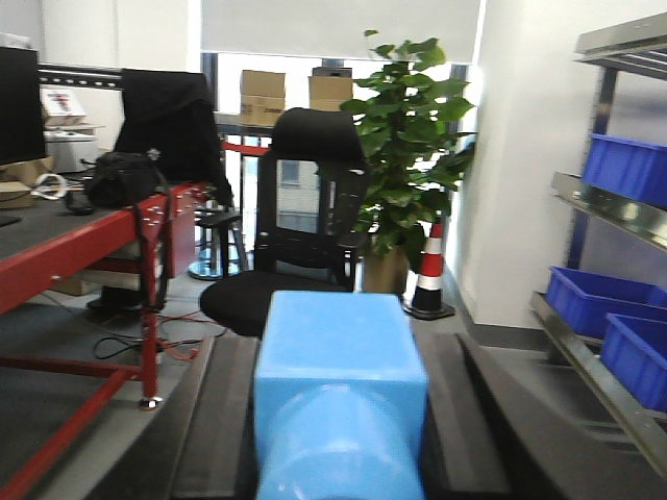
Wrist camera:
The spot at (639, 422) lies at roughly 1.4 meters from the camera.
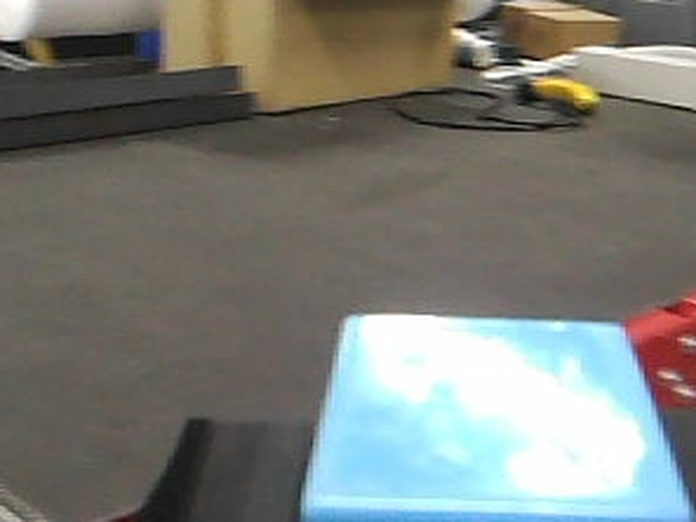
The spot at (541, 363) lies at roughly 0.1 meters from the camera.
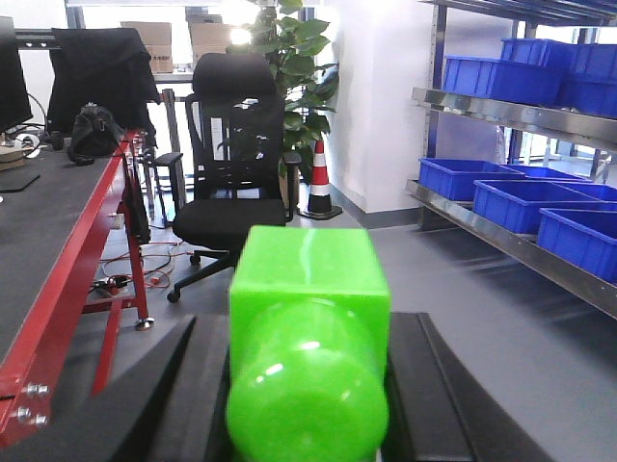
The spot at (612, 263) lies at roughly 1.6 meters from the camera.
